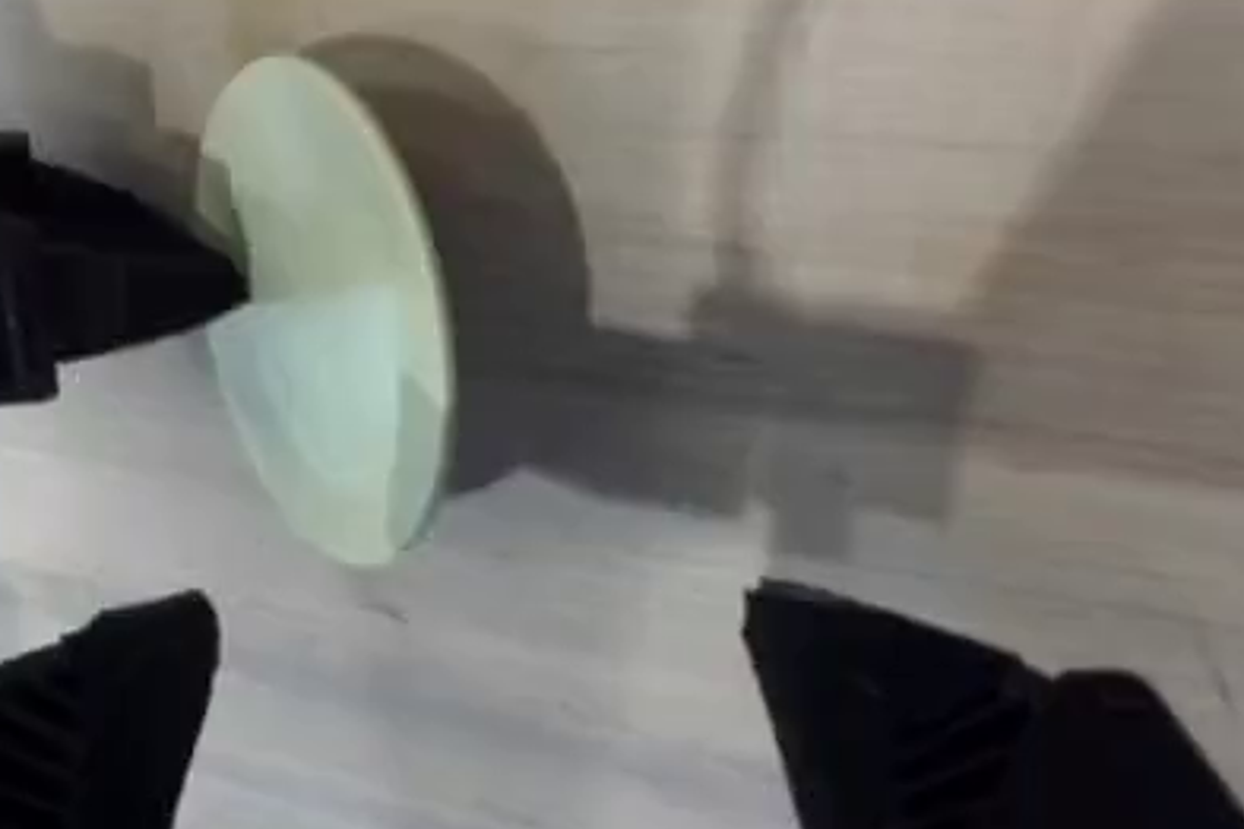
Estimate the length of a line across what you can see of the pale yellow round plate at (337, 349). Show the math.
Real span ≈ 11.2 cm
Opposite edges: (312, 65), (345, 560)
Span in the image = √((345 - 312)² + (560 - 65)²) = 496 px
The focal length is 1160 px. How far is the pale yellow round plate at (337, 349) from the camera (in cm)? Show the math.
Distance from the camera = focal length × real span / span in the image = 1160 × 11.2 / 496 = 26.2 cm
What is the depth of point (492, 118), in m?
0.26
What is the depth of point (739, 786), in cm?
30.6
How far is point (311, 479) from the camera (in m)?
0.29
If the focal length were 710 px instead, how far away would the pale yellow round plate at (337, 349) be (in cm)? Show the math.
Distance from the camera = focal length × real span / span in the image = 710 × 11.2 / 496 = 16.0 cm
